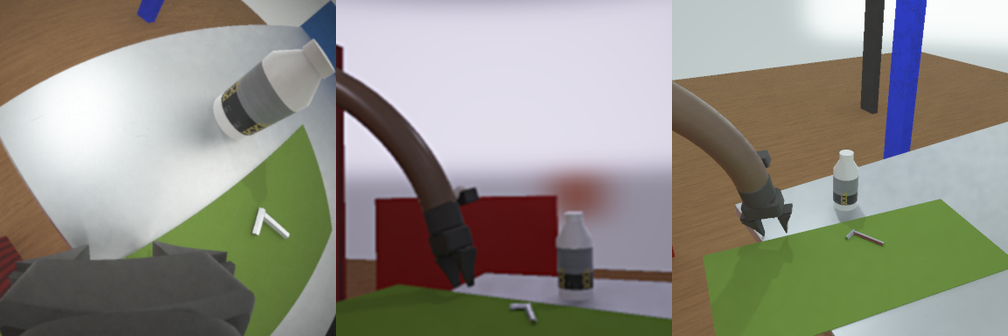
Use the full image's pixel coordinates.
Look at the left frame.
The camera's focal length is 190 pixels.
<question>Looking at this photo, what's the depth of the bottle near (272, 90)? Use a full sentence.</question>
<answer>Looking through the camera, the bottle near (272, 90) is about 13.7 cm away.</answer>
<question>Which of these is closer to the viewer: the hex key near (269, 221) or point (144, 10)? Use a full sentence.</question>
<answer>Out of the hex key near (269, 221) and point (144, 10), closest to the camera is the hex key near (269, 221).</answer>
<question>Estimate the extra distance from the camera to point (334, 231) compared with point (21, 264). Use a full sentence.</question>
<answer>The extra depth of point (334, 231) over point (21, 264) is 27.0 cm.</answer>
